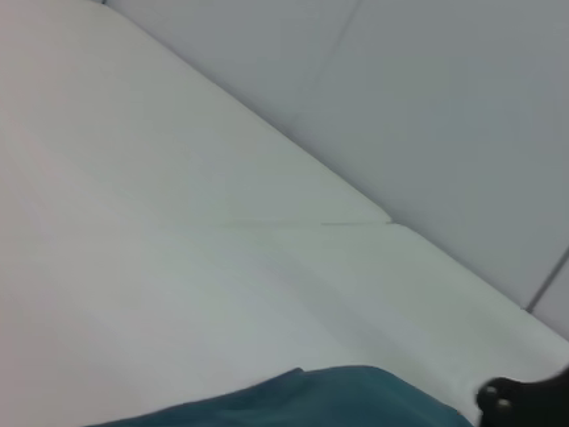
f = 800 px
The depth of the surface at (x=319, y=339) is 22.6 inches.
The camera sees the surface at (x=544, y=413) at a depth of 14.5 inches.
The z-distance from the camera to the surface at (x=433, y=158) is 37.3 inches.
